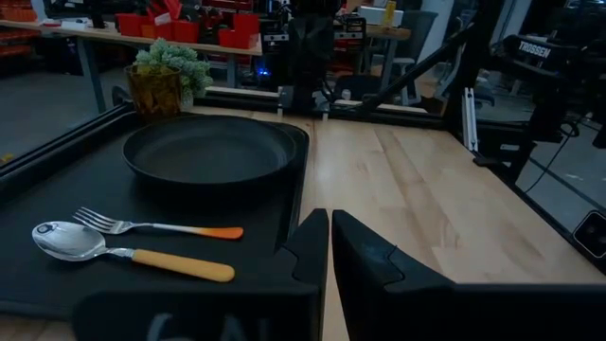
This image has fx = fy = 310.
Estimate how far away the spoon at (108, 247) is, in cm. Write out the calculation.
True span ≈ 18.5 cm
Edges: (32, 235), (233, 269)
Span in the image = sqrt((233 - 32)^2 + (269 - 235)^2) = 204 px
Distance = focal length * true span / span in the image = 310 * 18.5 / 204 = 28.1 cm
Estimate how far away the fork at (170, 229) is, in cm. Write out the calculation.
True span ≈ 18.4 cm
Edges: (73, 217), (236, 238)
Span in the image = sqrt((236 - 73)^2 + (238 - 217)^2) = 164 px
Distance = focal length * true span / span in the image = 310 * 18.4 / 164 = 34.8 cm
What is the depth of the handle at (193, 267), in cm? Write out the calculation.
True span ≈ 10.0 cm
Edges: (132, 255), (234, 275)
Span in the image = sqrt((234 - 132)^2 + (275 - 255)^2) = 104 px
Distance = focal length * true span / span in the image = 310 * 10.0 / 104 = 29.8 cm
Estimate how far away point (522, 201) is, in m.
0.478
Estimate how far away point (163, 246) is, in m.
0.312
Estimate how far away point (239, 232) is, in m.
0.339
